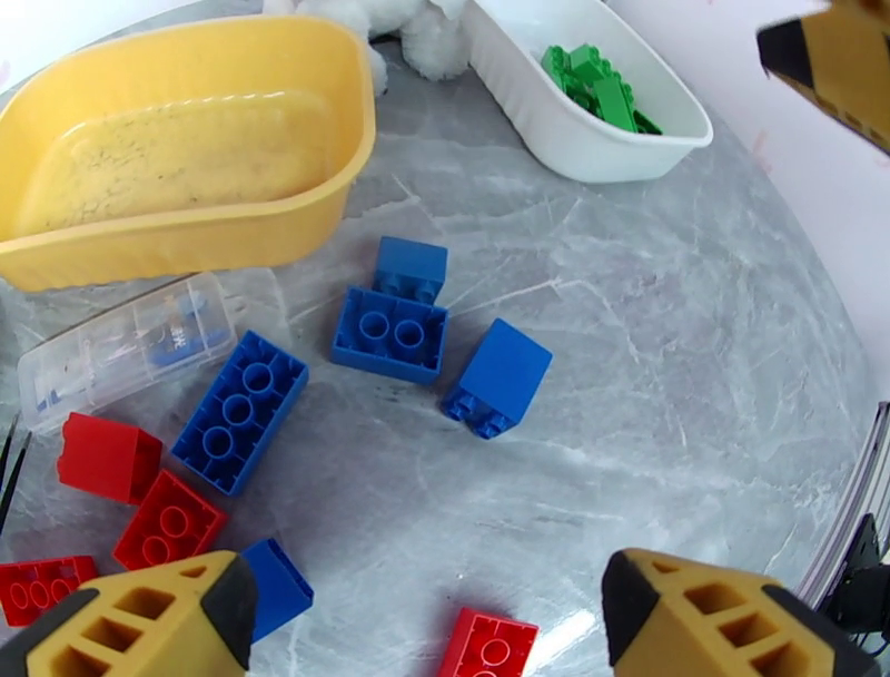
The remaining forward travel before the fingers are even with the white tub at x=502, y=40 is 26.4 centimeters.
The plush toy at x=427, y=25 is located 32.3 centimeters from the end effector's fingertips.
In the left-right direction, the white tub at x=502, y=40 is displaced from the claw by 4.5 centimeters to the right.
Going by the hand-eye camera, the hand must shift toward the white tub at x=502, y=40 up.
